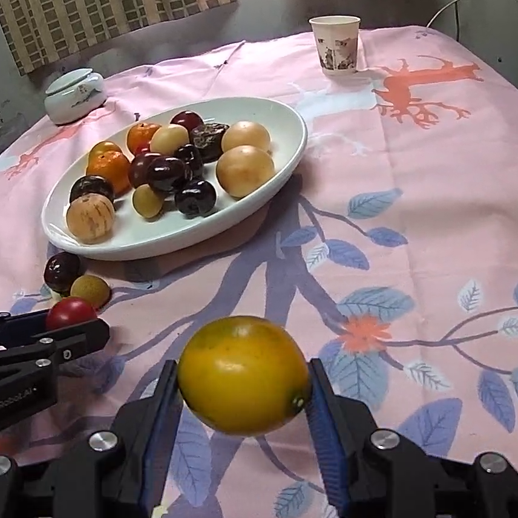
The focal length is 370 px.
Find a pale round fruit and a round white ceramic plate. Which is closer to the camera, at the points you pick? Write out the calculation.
Pale round fruit: pixel (245, 169), depth ≈ 27.0 cm
Round white ceramic plate: pixel (279, 119), depth ≈ 33.8 cm
Compare the depths: 27.0 < 33.8
Answer: pale round fruit
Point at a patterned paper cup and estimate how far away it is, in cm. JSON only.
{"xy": [336, 32], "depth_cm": 41.1}
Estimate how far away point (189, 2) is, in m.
0.909
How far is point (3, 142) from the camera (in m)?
1.041
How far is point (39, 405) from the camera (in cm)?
12.4
